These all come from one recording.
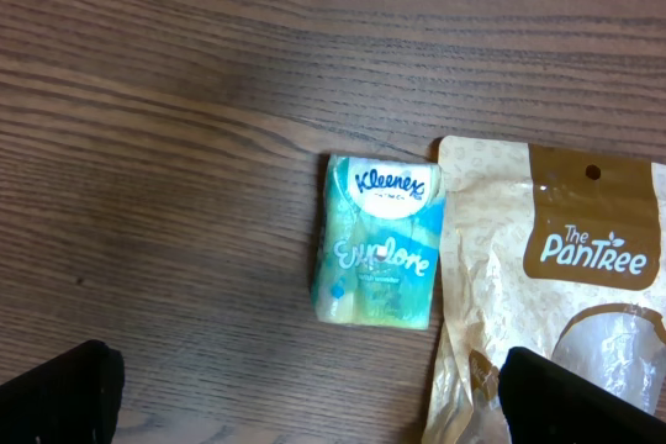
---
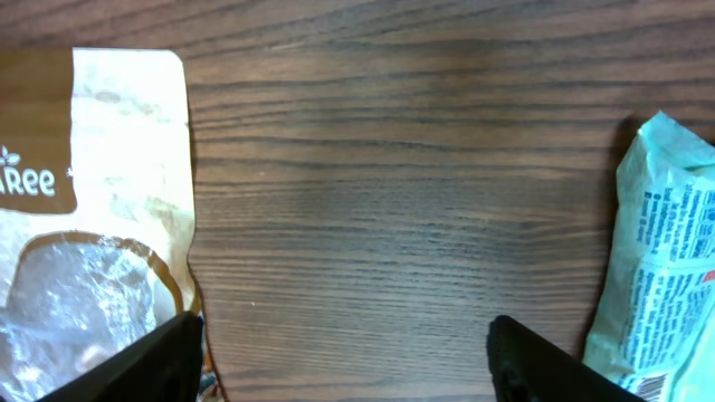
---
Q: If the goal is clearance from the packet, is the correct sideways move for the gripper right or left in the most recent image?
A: right
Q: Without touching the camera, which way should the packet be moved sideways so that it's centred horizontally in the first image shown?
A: left
